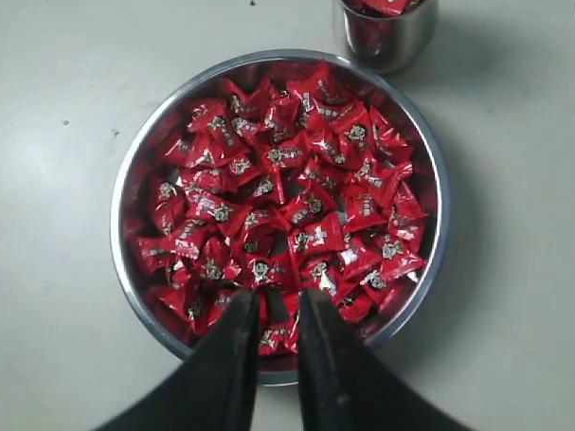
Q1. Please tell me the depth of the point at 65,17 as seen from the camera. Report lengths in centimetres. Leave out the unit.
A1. 43.9

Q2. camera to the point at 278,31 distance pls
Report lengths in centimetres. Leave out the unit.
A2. 39.1

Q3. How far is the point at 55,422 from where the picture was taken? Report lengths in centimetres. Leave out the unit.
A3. 34.9

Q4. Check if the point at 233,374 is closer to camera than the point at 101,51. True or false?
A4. True

